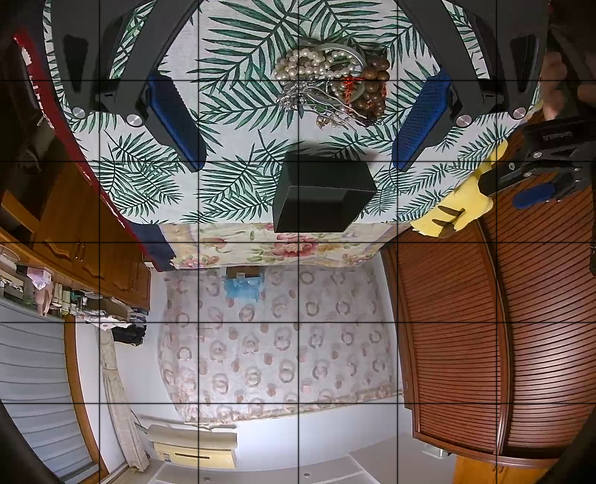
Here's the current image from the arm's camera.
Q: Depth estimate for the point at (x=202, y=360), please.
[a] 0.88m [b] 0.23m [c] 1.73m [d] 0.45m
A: c
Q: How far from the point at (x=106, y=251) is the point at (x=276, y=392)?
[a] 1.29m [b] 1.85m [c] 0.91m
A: b
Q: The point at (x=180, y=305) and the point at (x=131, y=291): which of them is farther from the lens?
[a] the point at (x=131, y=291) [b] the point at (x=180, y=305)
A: b
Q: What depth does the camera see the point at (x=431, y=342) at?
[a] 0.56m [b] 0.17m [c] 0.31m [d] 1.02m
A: d
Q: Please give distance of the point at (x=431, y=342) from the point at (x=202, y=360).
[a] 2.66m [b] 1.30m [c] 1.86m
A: c
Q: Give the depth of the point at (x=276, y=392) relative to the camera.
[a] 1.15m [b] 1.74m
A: b
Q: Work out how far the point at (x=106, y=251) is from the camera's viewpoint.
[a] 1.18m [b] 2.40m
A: a
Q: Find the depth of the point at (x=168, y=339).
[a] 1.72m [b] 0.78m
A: a
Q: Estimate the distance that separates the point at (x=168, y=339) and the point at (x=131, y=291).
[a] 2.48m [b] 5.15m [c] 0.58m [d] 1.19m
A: c
